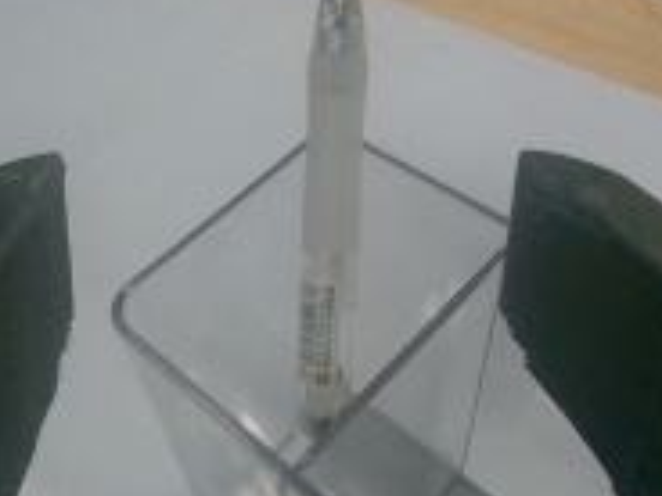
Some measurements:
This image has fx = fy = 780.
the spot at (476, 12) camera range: 38.9 cm
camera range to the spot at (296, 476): 11.6 cm
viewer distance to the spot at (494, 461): 22.2 cm
